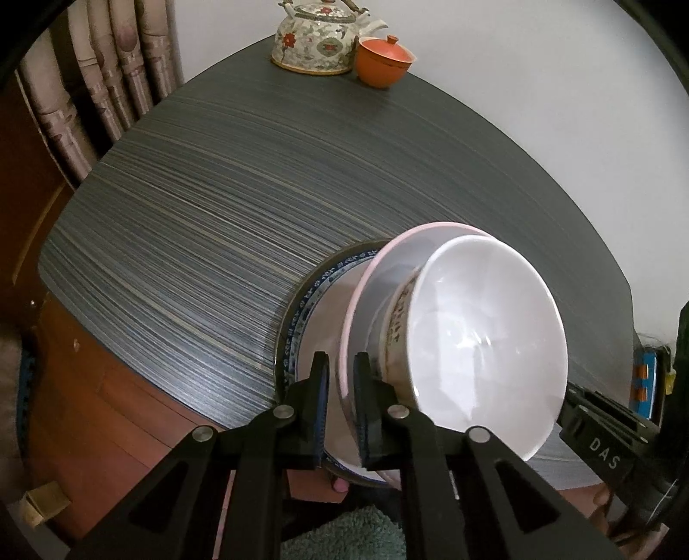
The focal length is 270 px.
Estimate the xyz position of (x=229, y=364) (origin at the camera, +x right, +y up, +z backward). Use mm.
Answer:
(-83, -52, -176)

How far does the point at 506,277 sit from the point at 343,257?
0.11 metres

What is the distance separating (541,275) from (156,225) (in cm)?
44.5

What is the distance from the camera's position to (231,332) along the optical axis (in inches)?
7.17

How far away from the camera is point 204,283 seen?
0.610ft

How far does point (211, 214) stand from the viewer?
0.20 m

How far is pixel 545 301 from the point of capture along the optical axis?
123 millimetres

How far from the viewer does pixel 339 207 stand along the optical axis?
0.760ft

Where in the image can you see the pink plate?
(366,284)

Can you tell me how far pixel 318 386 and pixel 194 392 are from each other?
13.0cm

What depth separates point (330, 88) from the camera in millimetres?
283

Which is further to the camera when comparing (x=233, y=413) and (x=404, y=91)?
(x=404, y=91)

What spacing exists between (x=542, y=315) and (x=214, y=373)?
221 mm

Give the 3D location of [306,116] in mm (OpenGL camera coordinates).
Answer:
(-43, 203, -257)

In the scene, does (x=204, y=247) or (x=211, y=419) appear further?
(x=204, y=247)

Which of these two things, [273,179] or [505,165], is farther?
[505,165]

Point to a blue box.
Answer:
(647, 383)

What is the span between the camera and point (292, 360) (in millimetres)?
159

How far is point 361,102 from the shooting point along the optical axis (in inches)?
11.32
